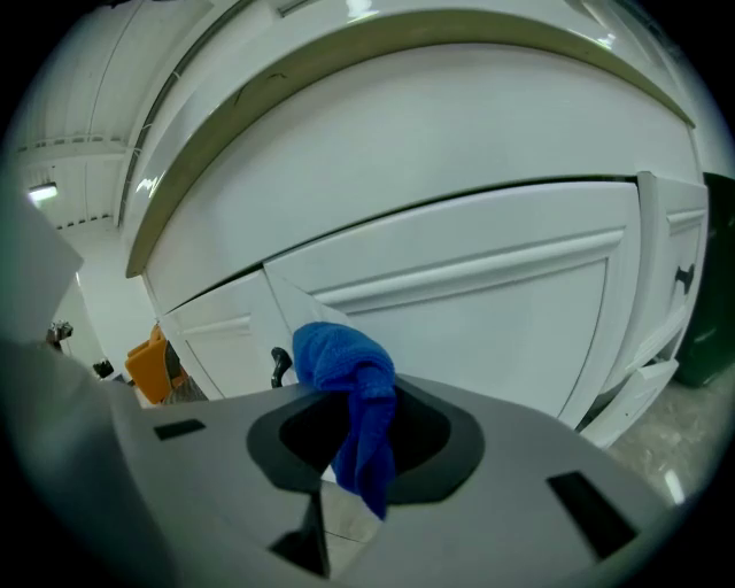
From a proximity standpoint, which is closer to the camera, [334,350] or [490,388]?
[334,350]

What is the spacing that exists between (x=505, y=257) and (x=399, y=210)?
0.064 metres

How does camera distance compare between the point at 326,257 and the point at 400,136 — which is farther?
the point at 326,257

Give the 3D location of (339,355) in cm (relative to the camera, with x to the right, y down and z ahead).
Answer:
(-1.4, 3.2, 8.1)

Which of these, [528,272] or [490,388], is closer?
[528,272]

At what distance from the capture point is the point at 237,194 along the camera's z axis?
96 mm

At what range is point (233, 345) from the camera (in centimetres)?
15.8

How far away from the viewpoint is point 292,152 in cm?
8.1

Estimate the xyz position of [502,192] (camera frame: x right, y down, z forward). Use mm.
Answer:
(68, -50, 69)

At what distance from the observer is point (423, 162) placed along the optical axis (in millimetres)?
73

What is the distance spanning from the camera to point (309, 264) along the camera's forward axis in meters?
0.104

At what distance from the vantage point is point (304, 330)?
4.67 inches

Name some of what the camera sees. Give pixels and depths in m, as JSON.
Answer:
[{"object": "panelled door", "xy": [484, 309], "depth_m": 0.093}, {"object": "cloth", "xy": [351, 386], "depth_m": 0.079}, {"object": "handle", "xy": [278, 365], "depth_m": 0.133}]

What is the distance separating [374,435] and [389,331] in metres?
0.064

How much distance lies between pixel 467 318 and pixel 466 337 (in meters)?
0.014

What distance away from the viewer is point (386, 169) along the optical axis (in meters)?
0.077

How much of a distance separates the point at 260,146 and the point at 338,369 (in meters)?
0.142

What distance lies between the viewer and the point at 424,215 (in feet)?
0.269
